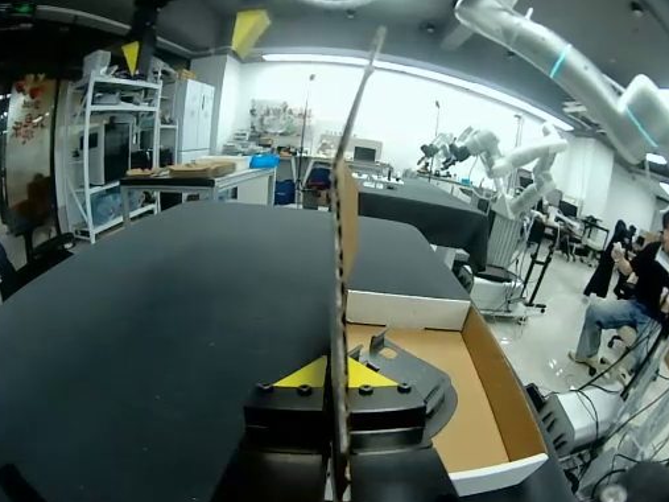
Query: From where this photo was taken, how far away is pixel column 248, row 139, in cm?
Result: 448.0 cm from the camera.
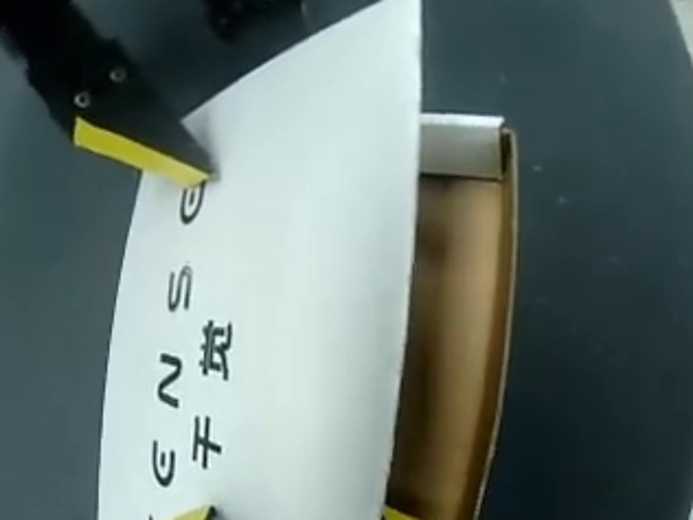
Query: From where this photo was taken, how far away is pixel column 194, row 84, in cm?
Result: 24.6 cm from the camera.
